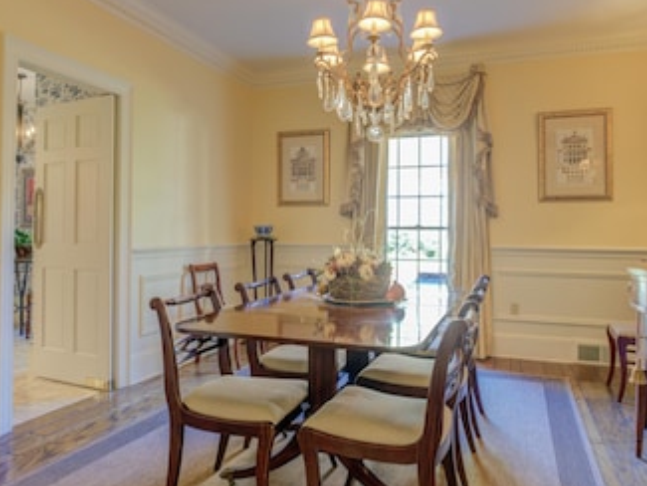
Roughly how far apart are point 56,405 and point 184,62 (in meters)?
2.87

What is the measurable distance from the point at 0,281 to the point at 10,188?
528 millimetres

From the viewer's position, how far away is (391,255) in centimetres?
517

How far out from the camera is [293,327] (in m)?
2.15

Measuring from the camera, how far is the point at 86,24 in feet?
10.8

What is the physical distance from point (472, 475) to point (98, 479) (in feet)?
5.84

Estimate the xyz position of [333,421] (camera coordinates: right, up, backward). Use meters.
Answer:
(0.03, -0.65, -1.91)

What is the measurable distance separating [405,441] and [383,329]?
0.45 m

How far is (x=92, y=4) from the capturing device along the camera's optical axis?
3.34 metres

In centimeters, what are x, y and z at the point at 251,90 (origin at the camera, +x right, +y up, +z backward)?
(-80, 166, -547)

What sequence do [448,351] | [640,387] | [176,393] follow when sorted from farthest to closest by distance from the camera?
[640,387] → [176,393] → [448,351]

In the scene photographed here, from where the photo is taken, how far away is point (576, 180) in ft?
14.9

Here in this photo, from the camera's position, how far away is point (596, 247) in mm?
4505

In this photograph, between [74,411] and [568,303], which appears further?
[568,303]

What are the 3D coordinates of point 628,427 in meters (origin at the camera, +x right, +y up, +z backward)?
(1.78, -1.07, -3.16)

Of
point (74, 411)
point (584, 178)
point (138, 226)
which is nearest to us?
point (74, 411)

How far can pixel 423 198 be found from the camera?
5077 millimetres

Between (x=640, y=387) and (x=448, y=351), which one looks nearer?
(x=448, y=351)

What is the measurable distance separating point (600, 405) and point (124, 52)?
13.5 feet

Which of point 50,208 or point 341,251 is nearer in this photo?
point 341,251

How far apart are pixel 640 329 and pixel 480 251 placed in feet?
6.85

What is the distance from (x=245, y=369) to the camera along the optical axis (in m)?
4.23

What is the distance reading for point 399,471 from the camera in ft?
8.52
